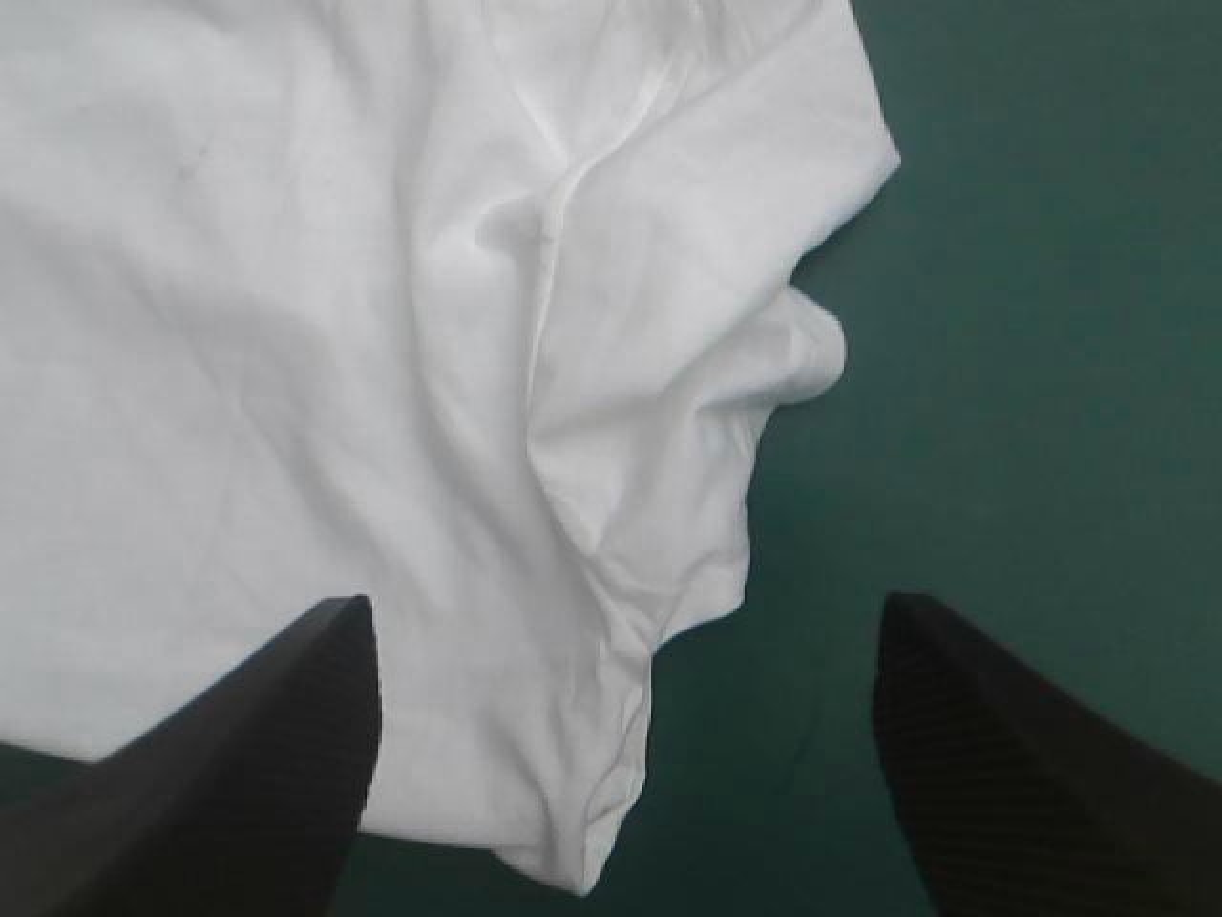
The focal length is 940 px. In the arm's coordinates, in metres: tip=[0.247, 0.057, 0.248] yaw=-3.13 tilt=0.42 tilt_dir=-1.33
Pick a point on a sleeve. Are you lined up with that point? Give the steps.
Sleeve: at (676, 333)
Going straight down, the gripper lands at: (664, 550)
Offset right in the picture ~ 0.002 m
Offset up in the picture ~ 0.065 m
Picture right, in the arm's axes = (cos(yaw), sin(yaw)) = (cos(-3.13), sin(-3.13)) = (-1.000, -0.012)
Picture up, in the arm's axes = (-sin(yaw), cos(yaw)) = (0.012, -1.000)
Move = offset right * picture right + offset up * picture up = 0.002 * (-1.000, -0.012) + 0.065 * (0.012, -1.000) = (-0.001, -0.065) m
New position = tip + move = (0.247, 0.057) + (-0.001, -0.065) = (0.246, -0.008) m
Length of the move = sqrt((-0.001)**2 + (-0.065)**2) = 0.065 m
Lined up (within 0.02 m)? 0.065 >= 0.02, so no
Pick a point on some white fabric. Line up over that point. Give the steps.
White fabric: at (396, 300)
Going straight down, the gripper lands at: (664, 550)
Offset right in the picture ~ -0.086 m
Offset up in the picture ~ 0.074 m
Picture right, in the arm's axes = (cos(yaw), sin(yaw)) = (cos(-3.13), sin(-3.13)) = (-1.000, -0.012)
Picture up, in the arm's axes = (-sin(yaw), cos(yaw)) = (0.012, -1.000)
Move = offset right * picture right + offset up * picture up = -0.086 * (-1.000, -0.012) + 0.074 * (0.012, -1.000) = (0.087, -0.073) m
New position = tip + move = (0.247, 0.057) + (0.087, -0.073) = (0.334, -0.016) m
Length of the move = sqrt(0.087**2 + (-0.073)**2) = 0.114 m
Lined up to begin with (within 0.02 m)? 0.114 >= 0.02, so no
